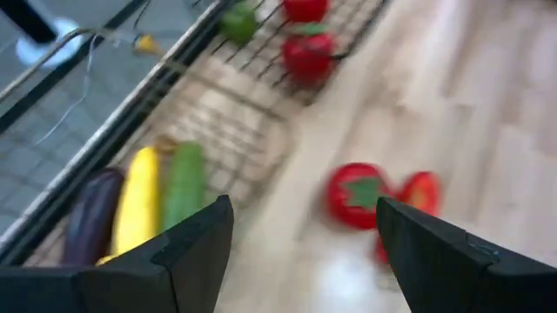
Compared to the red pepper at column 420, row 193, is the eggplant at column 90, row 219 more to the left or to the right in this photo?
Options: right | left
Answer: left
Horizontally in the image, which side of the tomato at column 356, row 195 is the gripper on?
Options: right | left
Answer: left
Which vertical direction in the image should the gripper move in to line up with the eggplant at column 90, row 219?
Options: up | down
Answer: down
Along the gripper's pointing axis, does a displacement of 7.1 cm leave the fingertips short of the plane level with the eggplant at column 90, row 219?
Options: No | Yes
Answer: Yes
